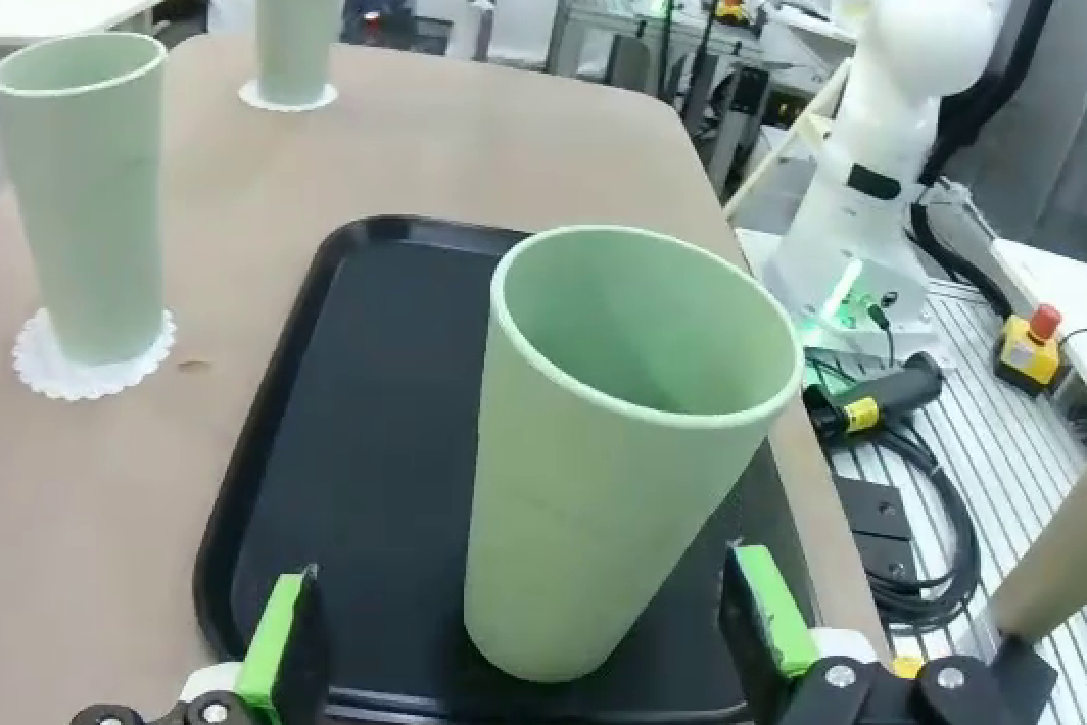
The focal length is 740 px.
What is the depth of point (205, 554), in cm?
26.1
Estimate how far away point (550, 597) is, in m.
0.212
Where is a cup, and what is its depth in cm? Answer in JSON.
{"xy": [618, 442], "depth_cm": 16.4}
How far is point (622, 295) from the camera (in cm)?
23.6
